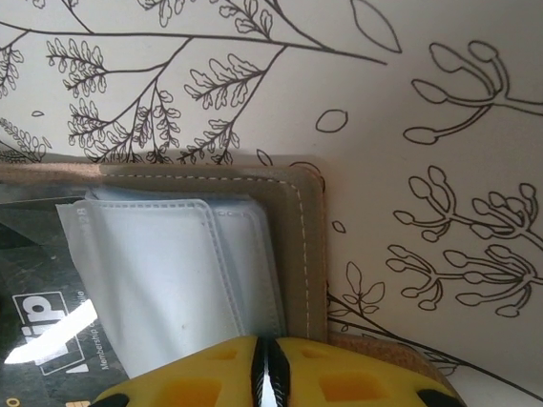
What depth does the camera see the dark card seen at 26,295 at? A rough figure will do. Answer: 11 cm
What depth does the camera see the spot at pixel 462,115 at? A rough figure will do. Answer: 6 cm
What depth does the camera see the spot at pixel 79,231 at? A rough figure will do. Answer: 10 cm
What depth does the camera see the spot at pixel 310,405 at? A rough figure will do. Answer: 6 cm
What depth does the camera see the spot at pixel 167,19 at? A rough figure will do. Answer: 8 cm
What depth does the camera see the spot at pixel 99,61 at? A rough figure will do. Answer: 9 cm
